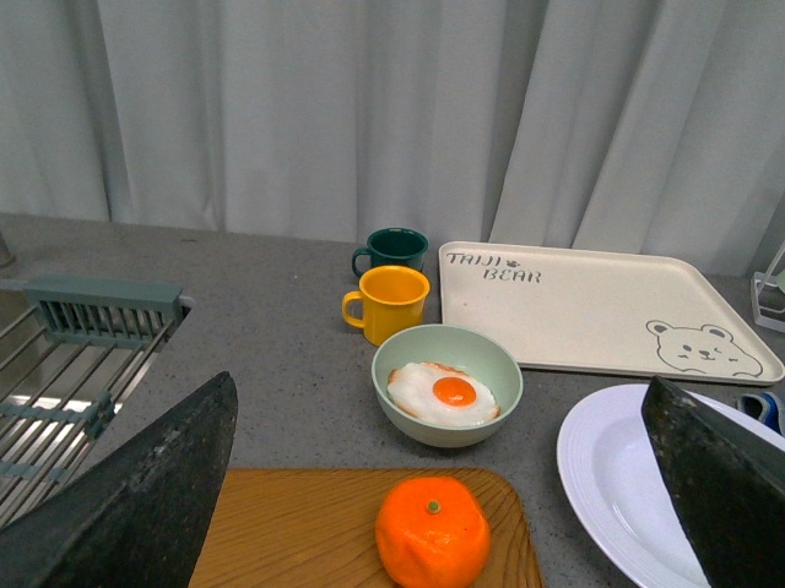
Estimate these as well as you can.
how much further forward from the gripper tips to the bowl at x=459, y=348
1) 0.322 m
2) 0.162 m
1)
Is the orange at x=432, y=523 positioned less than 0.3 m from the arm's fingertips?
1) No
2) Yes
2)
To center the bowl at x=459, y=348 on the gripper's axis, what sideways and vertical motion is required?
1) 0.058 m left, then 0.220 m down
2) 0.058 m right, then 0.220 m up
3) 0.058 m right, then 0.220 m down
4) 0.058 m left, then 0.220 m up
3)
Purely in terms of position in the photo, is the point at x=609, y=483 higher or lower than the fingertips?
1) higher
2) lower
2)
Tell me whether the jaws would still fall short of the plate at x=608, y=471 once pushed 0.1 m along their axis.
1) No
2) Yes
2)
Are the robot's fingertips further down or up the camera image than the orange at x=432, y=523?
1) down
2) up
2)
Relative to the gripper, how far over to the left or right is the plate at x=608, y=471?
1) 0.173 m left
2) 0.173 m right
2)
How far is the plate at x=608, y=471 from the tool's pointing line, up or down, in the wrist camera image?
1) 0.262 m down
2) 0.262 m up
1)
